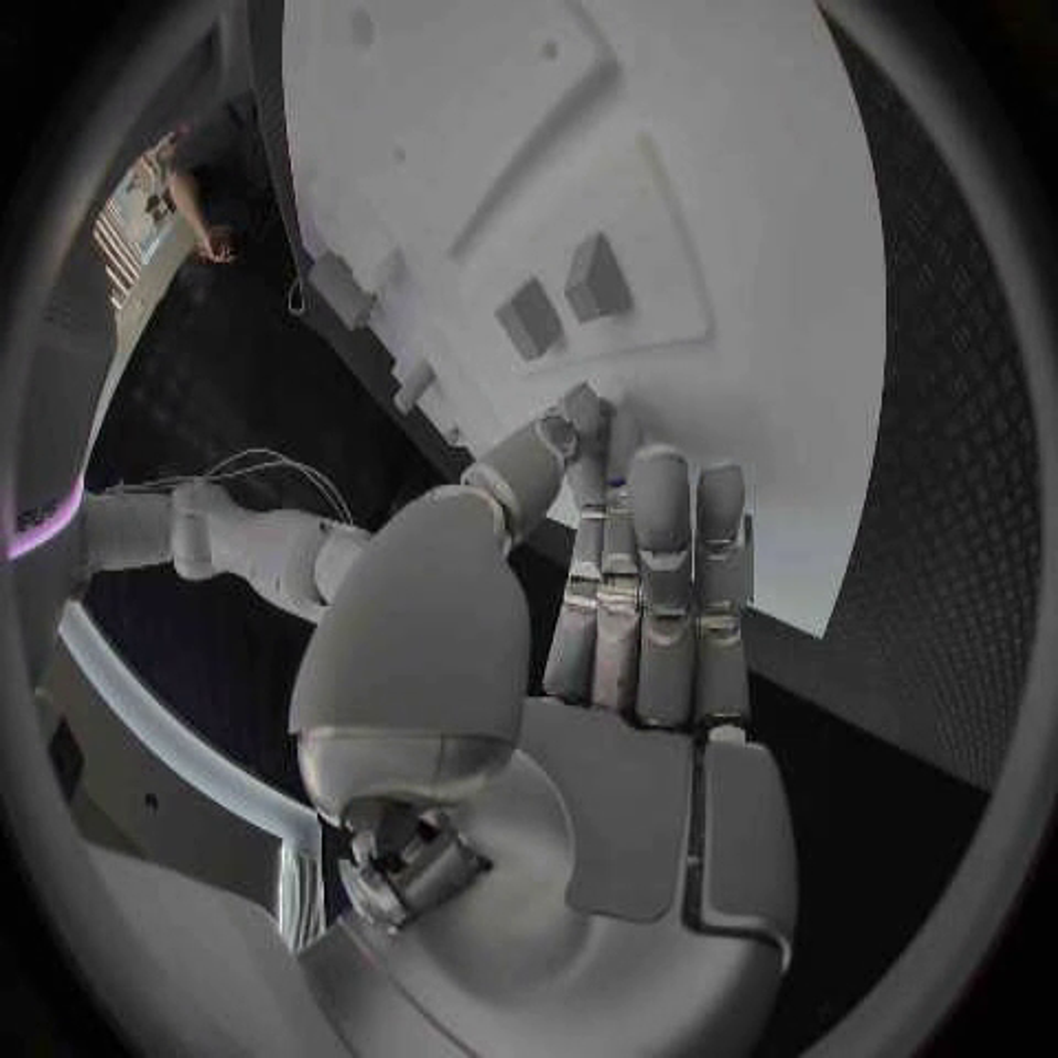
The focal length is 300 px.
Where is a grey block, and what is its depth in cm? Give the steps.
Position in the image: (530, 320)
Opposite edges: (513, 293), (549, 348)
Span in the image = √((549 − 513)² + (348 − 293)²) = 66 px
Actual span ≈ 2.1 cm
Depth = focal length × actual span / span in the image = 300 × 2.1 / 66 = 9.5 cm
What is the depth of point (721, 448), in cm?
10.7
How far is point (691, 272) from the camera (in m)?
0.06
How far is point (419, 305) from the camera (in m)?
0.18
